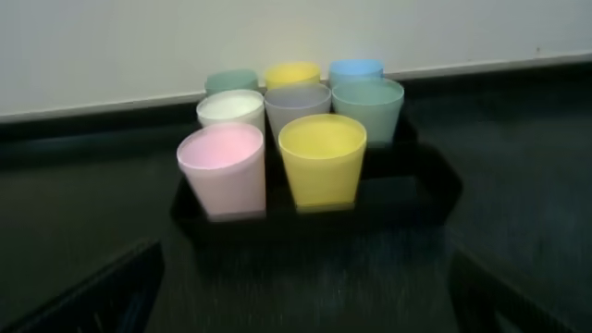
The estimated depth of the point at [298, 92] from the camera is seventeen inches.
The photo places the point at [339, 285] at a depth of eleven inches.
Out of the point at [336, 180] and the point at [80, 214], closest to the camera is the point at [336, 180].
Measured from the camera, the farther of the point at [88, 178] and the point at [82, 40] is the point at [82, 40].
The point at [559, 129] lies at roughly eighteen inches from the camera.
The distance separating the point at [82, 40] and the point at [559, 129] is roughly thirty-two inches.
